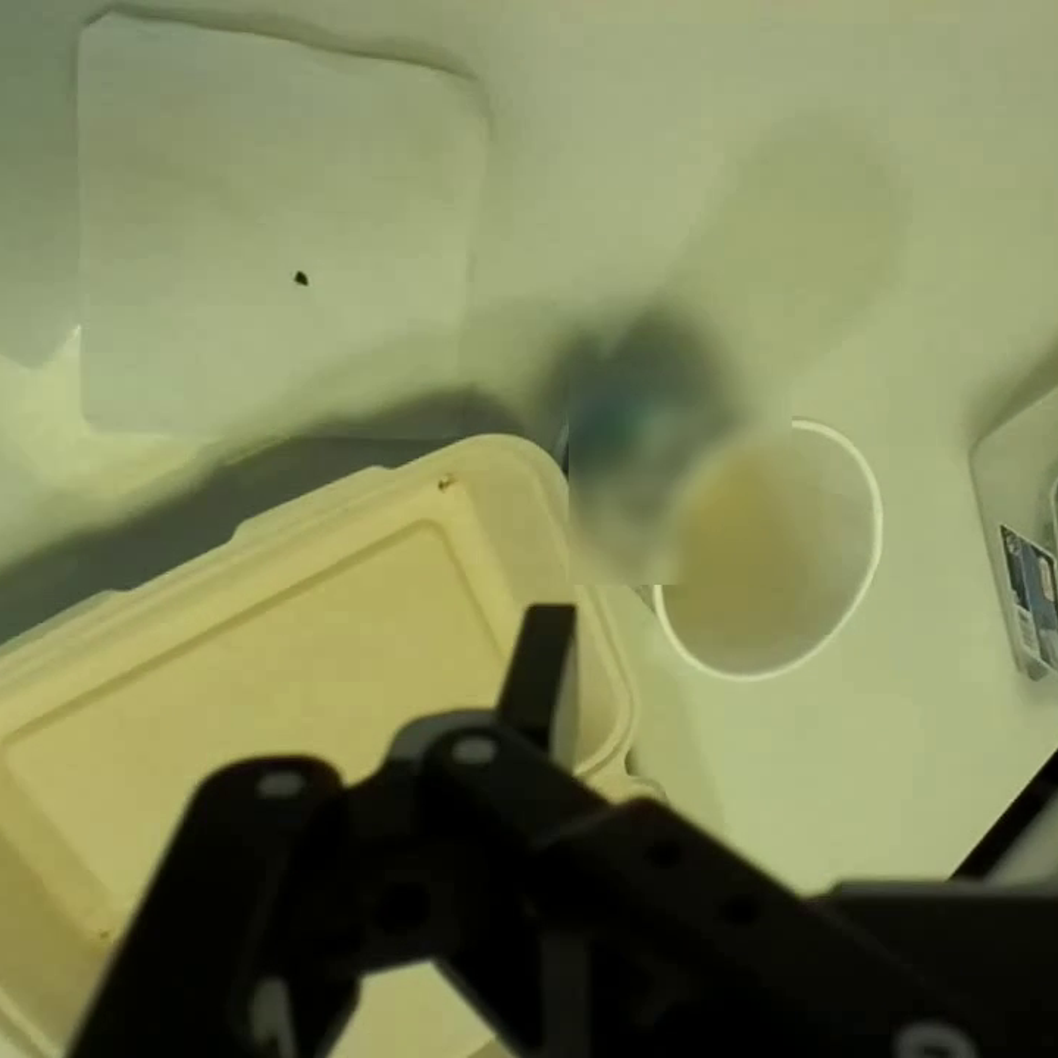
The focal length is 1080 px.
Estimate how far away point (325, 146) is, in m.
0.34
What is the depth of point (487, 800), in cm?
10.6
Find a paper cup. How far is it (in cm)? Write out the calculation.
Pixel: (781, 497)
Edge pixels: (737, 679), (808, 420)
Size in the image = sqrt((808 - 737)**2 + (679 - 420)**2) = 269 px
Real size ~ 8.9 cm
Depth = focal length * real size / size in the image = 1080 * 8.9 / 269 = 35.7 cm
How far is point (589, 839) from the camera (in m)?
0.09
